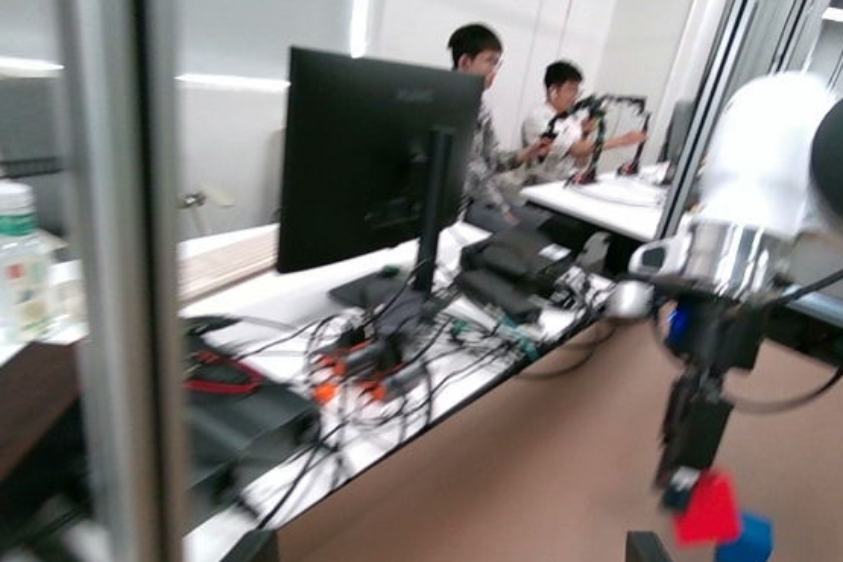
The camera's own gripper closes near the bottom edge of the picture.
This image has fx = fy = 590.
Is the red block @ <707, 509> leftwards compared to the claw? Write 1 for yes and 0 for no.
0
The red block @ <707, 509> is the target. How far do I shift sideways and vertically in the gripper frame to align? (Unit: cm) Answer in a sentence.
The alignment correction needed for the red block @ <707, 509> in the tool frame is 18.5 centimetres to the right and 11.8 centimetres down.
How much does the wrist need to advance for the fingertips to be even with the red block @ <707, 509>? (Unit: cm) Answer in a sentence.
Projected onto the approach axis, the distance from the fingertips to the red block @ <707, 509> comes to 30.2 centimetres.
